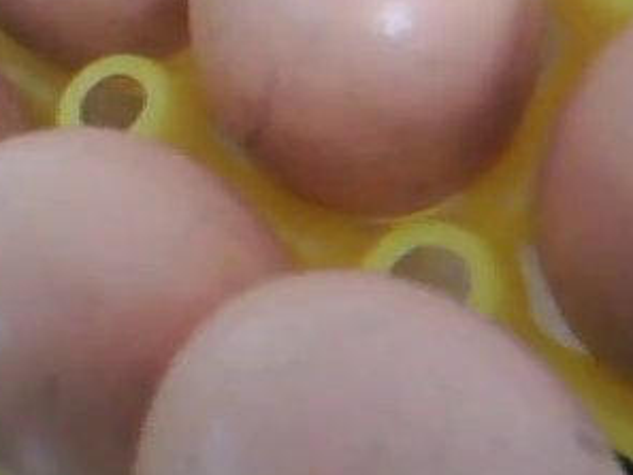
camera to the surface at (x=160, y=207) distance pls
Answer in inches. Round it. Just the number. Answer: 4
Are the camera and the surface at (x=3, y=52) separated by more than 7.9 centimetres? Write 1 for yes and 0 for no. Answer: 1
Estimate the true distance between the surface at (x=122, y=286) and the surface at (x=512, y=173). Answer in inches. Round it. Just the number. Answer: 2
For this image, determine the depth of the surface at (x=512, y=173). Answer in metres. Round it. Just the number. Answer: 0.12
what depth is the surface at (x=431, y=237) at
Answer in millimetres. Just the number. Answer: 113
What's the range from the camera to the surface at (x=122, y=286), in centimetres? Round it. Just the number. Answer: 10
